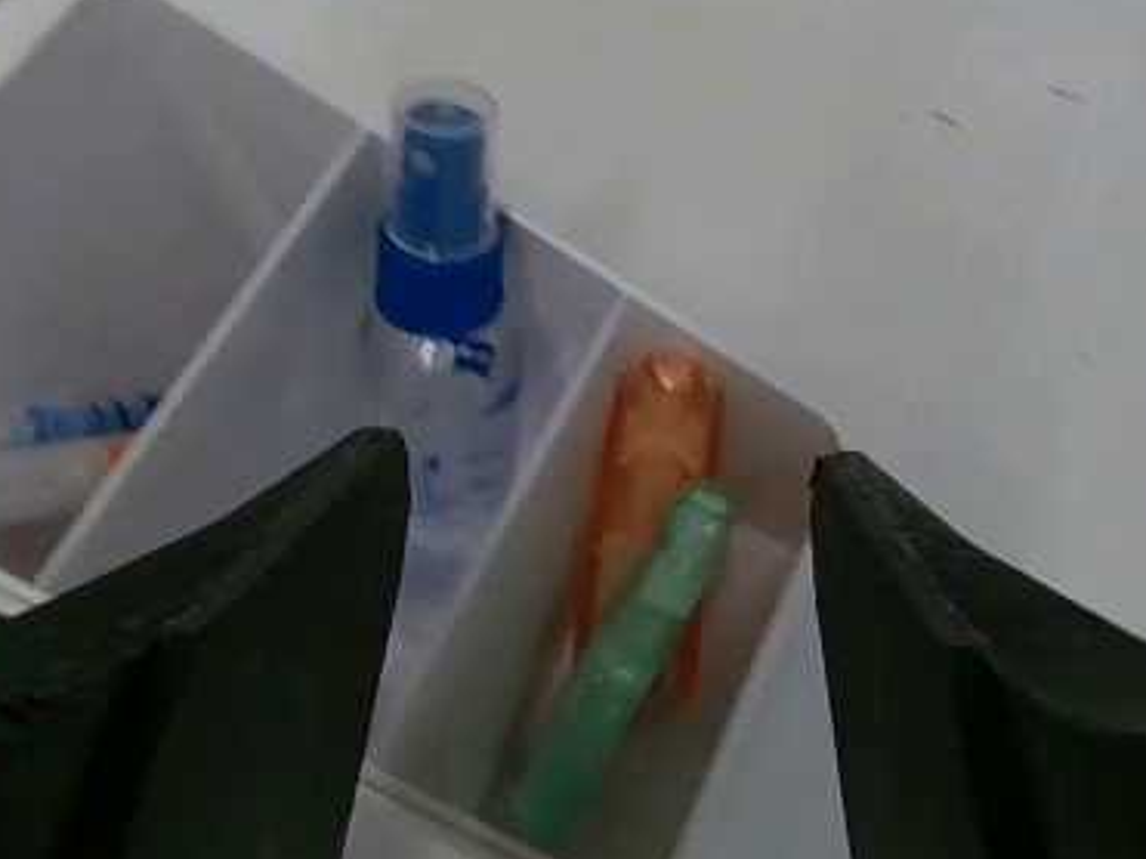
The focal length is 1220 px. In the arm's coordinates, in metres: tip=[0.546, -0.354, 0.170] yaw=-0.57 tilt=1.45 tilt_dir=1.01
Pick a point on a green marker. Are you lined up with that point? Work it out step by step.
Green marker: pixel (634, 644)
Spot straight below the gripper: (666, 748)
Offset right in the image ≈ -0.005 m
Offset up in the image ≈ 0.011 m
Image right, in the arm's axes = (cos(yaw), sin(yaw)) = (cos(-0.57), sin(-0.57)) = (0.842, -0.540)
Image up, in the arm's axes = (-sin(yaw), cos(yaw)) = (0.540, 0.842)
Move = offset right * image right + offset up * image up = -0.005 * (0.842, -0.540) + 0.011 * (0.540, 0.842) = (0.002, 0.012) m
Goal = tip + move = (0.546, -0.354) + (0.002, 0.012) = (0.548, -0.342) m
Length of the move = sqrt(0.002^2 + 0.012^2) = 0.012 m
Lined up (within 0.02 m)? 0.012 < 0.02, so yes
